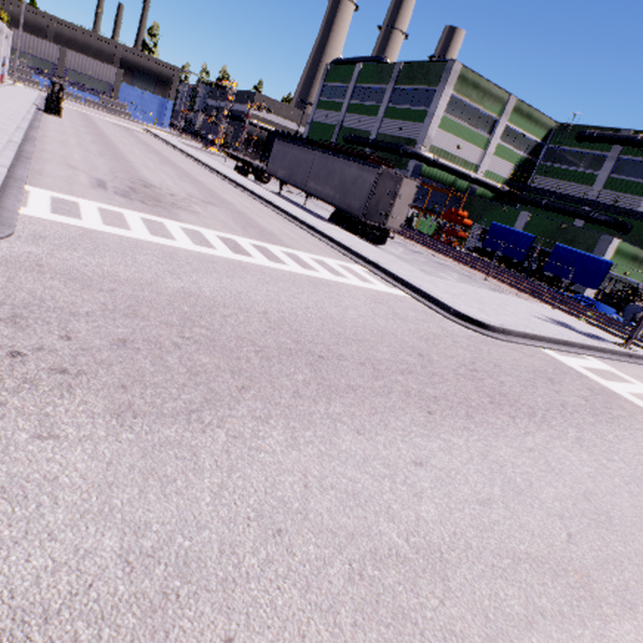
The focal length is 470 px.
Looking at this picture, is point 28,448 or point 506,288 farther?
point 506,288

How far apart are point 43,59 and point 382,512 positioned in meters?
86.8

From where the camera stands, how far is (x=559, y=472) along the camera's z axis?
6.57 m

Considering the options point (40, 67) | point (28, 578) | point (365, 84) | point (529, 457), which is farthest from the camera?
point (40, 67)

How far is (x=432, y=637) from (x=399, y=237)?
3026cm

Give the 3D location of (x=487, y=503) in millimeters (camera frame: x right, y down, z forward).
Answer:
(1780, 1964, 5180)

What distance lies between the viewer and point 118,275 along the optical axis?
7767 millimetres

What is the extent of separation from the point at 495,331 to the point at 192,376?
34.1ft

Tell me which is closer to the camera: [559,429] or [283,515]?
[283,515]

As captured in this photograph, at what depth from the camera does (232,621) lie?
9.45 ft

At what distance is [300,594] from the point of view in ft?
10.6

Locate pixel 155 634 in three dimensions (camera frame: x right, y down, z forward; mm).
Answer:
(-943, 1775, 2641)

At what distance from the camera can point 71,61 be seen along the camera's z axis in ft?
230

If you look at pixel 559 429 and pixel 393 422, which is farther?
pixel 559 429

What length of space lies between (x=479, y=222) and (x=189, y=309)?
1801 inches

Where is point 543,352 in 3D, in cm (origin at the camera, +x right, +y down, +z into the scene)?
(631, 88, 1378)

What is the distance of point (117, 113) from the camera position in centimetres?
7267

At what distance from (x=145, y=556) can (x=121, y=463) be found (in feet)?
3.07

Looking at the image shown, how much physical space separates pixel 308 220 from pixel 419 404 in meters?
16.8

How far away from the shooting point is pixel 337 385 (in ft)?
22.0

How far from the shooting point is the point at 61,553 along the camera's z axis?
9.46 ft

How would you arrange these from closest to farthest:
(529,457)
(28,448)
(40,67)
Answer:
(28,448), (529,457), (40,67)

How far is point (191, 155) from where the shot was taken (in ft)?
129
